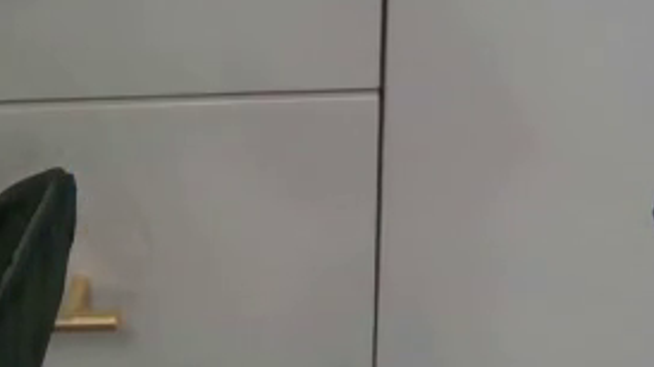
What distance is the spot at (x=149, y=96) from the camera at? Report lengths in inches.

13.0 inches

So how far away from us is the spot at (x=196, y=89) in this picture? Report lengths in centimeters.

33.1 centimeters

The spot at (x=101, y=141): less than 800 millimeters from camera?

Yep

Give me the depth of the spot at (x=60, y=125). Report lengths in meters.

0.338 meters

